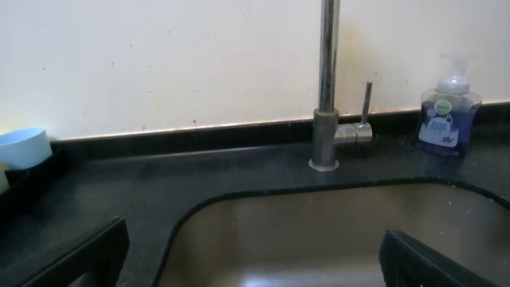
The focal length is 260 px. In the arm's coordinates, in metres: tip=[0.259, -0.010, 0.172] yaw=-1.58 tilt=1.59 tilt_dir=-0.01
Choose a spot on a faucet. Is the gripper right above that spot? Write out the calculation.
Faucet: pixel (333, 134)
Spot straight below the gripper: below the image
Gap right in the image ≈ 0.100 m
Gap up in the image ≈ 0.283 m
Image right, in the arm's axes = (cos(yaw), sin(yaw)) = (cos(-1.58), sin(-1.58)) = (-0.009, -1.000)
Image up, in the arm's axes = (-sin(yaw), cos(yaw)) = (1.000, -0.009)
Move = gap right × image right + gap up × image up = 0.100 × (-0.009, -1.000) + 0.283 × (1.000, -0.009) = (0.282, -0.103) m
Target = tip + move = (0.259, -0.010) + (0.282, -0.103) = (0.541, -0.113) m
Distance to move = √(0.282² + (-0.103)²) = 0.300 m
Lined up (within 0.02 m)? 0.300 ≥ 0.02, so no
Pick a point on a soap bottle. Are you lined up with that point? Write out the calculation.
Soap bottle: pixel (450, 104)
Spot straight below the gripper: below the image
Gap right in the image ≈ 0.284 m
Gap up in the image ≈ 0.314 m
Image right, in the arm's axes = (cos(yaw), sin(yaw)) = (cos(-1.58), sin(-1.58)) = (-0.009, -1.000)
Image up, in the arm's axes = (-sin(yaw), cos(yaw)) = (1.000, -0.009)
Move = gap right × image right + gap up × image up = 0.284 × (-0.009, -1.000) + 0.314 × (1.000, -0.009) = (0.311, -0.287) m
Target = tip + move = (0.259, -0.010) + (0.311, -0.287) = (0.570, -0.297) m
Distance to move = √(0.311² + (-0.287)²) = 0.423 m
Lined up (within 0.02 m)? 0.423 ≥ 0.02, so no
